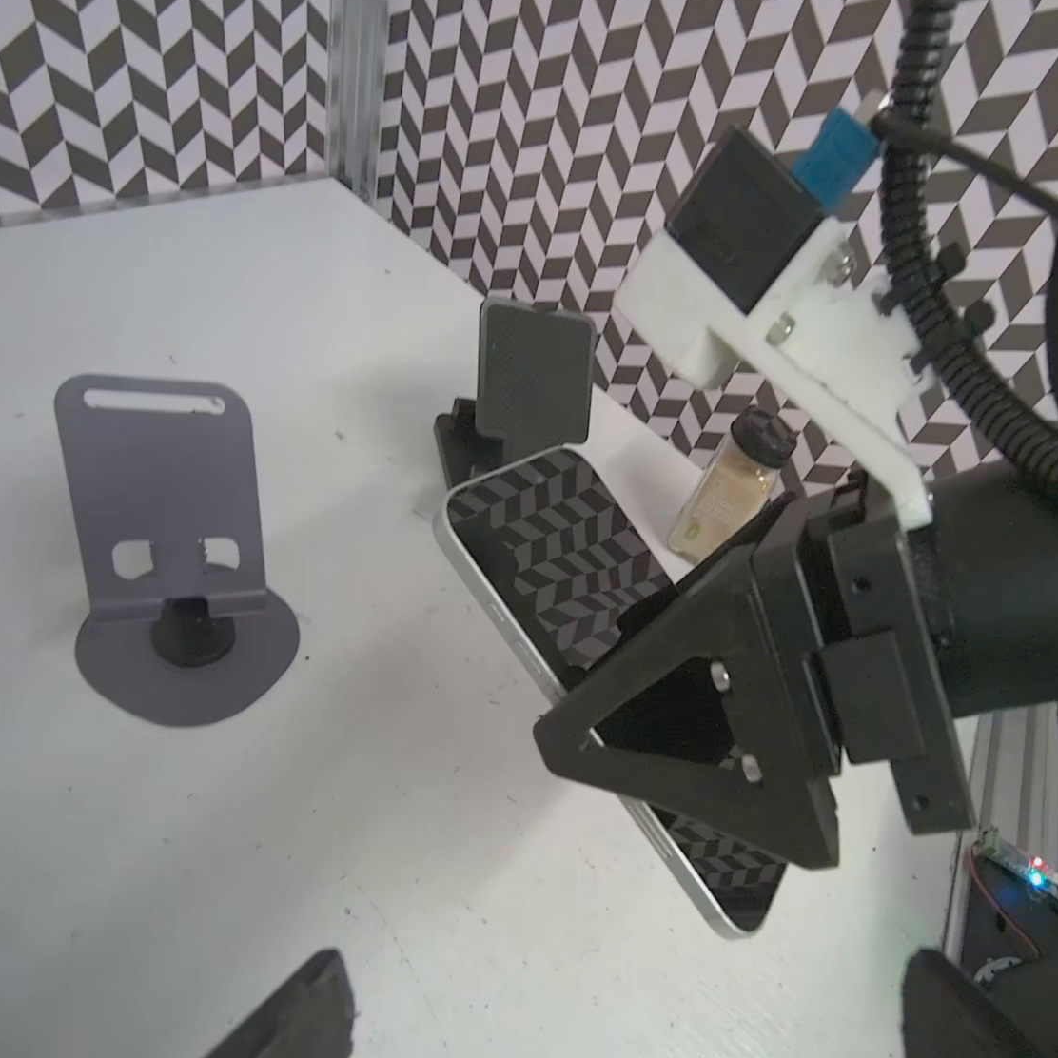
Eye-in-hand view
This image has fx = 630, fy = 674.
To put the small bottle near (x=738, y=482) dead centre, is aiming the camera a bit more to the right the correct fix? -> Yes.
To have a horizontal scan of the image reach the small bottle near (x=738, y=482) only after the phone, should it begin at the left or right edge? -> Left.
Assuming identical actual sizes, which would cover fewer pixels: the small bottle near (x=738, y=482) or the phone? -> The small bottle.
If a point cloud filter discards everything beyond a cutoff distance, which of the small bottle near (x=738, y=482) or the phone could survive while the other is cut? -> The phone.
